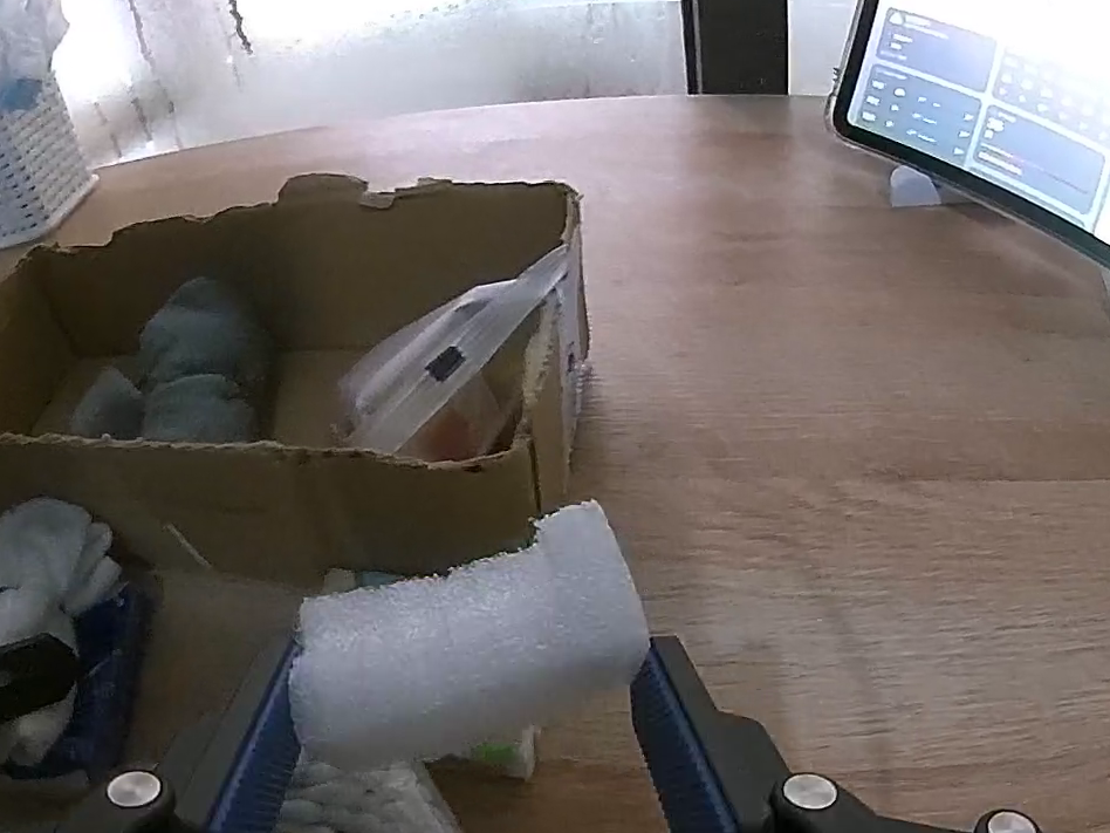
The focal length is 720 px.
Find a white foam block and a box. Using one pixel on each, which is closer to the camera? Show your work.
White foam block: pixel (411, 669), depth ≈ 10.5 cm
Box: pixel (334, 263), depth ≈ 26.3 cm
Depths: 10.5 < 26.3
Answer: white foam block
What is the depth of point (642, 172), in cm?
36.7
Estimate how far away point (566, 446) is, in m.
0.21
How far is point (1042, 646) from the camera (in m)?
0.15
